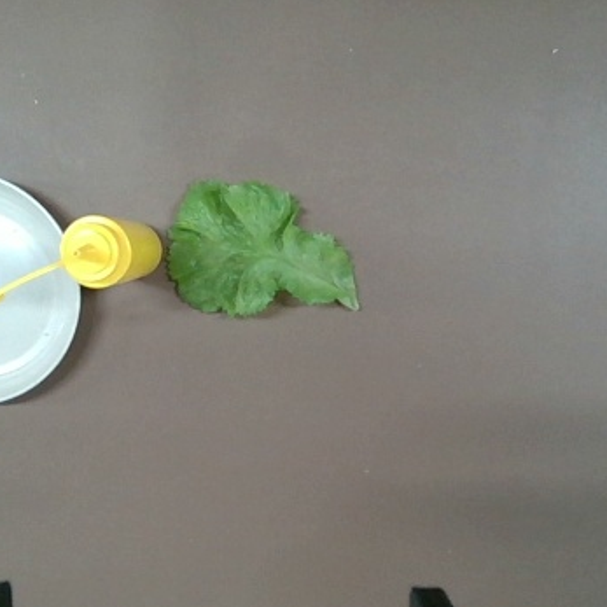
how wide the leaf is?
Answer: about 4.0 inches
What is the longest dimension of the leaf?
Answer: about 5.8 inches
